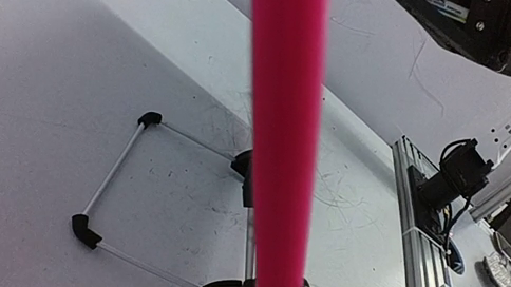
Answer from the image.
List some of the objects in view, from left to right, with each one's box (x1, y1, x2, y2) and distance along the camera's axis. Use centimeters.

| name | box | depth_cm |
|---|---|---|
| black plastic corner connector | [72, 214, 102, 250] | 20.6 |
| black plastic corner connector | [137, 112, 163, 129] | 33.0 |
| black plastic corner connector | [230, 149, 252, 177] | 36.6 |
| white rod | [245, 208, 256, 280] | 31.2 |

